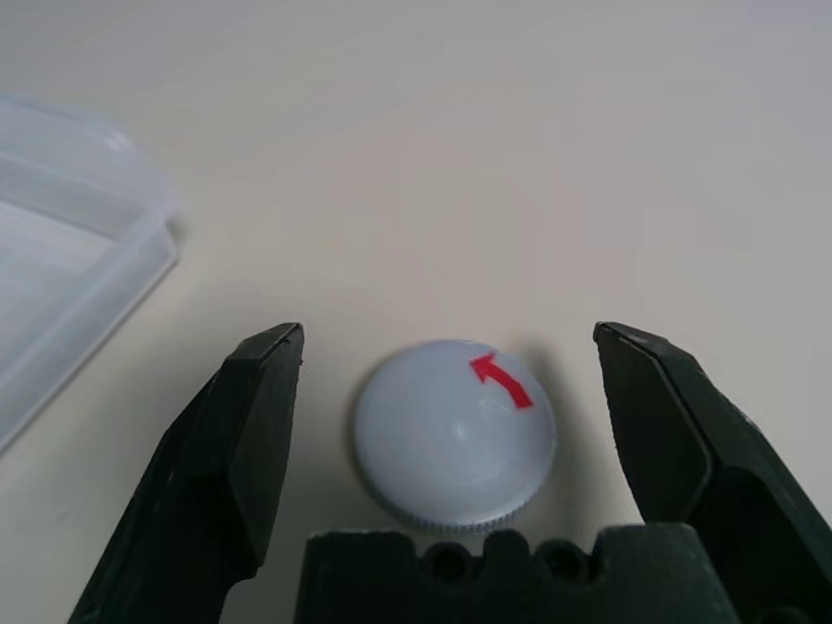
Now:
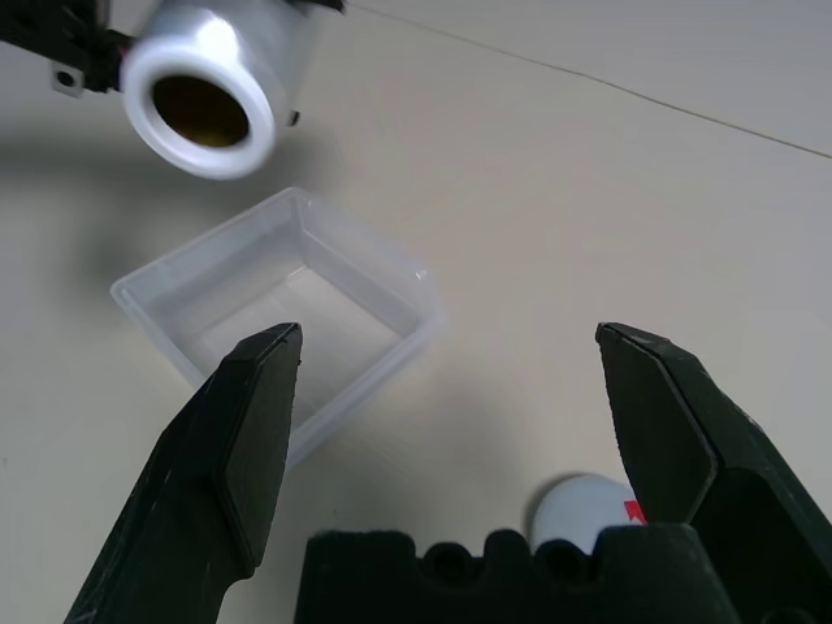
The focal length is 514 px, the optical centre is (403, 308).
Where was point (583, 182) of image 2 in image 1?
[367, 23]
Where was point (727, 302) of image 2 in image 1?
[556, 105]
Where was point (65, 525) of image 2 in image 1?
out of view
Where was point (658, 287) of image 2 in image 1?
[478, 109]
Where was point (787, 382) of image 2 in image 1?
[639, 170]
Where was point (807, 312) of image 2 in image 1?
[640, 95]
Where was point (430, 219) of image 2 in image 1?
[183, 99]
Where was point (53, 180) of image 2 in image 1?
out of view
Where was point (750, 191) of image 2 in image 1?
out of view
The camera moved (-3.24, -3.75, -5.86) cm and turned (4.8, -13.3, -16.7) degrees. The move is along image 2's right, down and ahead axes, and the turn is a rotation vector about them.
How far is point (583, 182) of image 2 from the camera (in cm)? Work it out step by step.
In image 1: (367, 23)
Lens distortion: small
With the camera's turn undone = (367, 23) rotated by (-4.8, 13.3, 16.7) degrees = (561, 88)
Parallax in y = 88 - 182 = -94 px
Pixels from centre = 88 - 308 = -220 px
Depth = (focal length * move down - pixels from centre * move ahead) / parallax = (514 * (-3.75) - (-220) * (-5.86)) / (-94) = (-1927.5 - 1289.2) / (-94) = -3216.7 / (-94) = 34.2 cm
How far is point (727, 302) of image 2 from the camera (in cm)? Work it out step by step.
In image 1: (556, 105)
Lens distortion: small
With the camera's turn undone = (556, 105) rotated by (-4.8, 13.3, 16.7) degrees = (743, 207)
Parallax in y = 207 - 302 = -95 px
Pixels from centre = 207 - 308 = -101 px
Depth = (focal length * move down - pixels from centre * move ahead) / parallax = (514 * (-3.75) - (-101) * (-5.86)) / (-95) = (-1927.5 - 591.86) / (-95) = -2519.36 / (-95) = 26.5 cm
